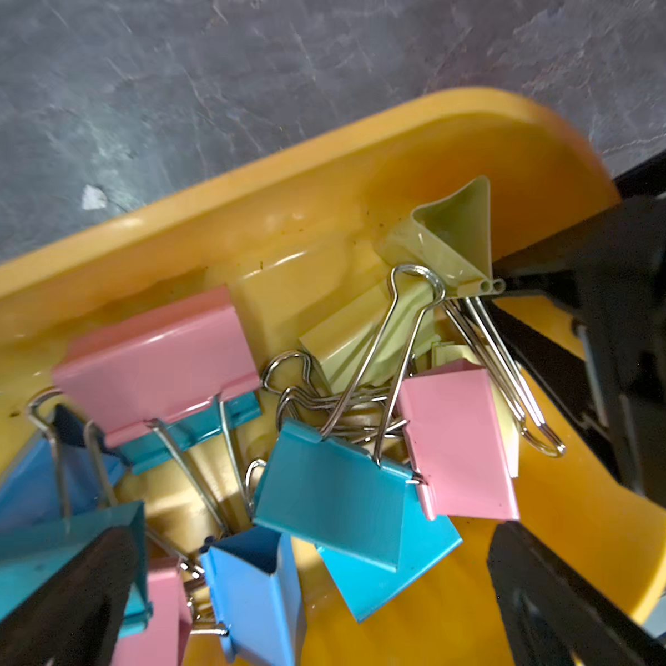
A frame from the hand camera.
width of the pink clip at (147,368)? 1.3 inches
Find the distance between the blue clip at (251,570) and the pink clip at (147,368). 2.9 inches
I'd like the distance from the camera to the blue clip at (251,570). 5.0 inches
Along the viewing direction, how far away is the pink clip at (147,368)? 4.1 inches
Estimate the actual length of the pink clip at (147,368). 1.9 inches
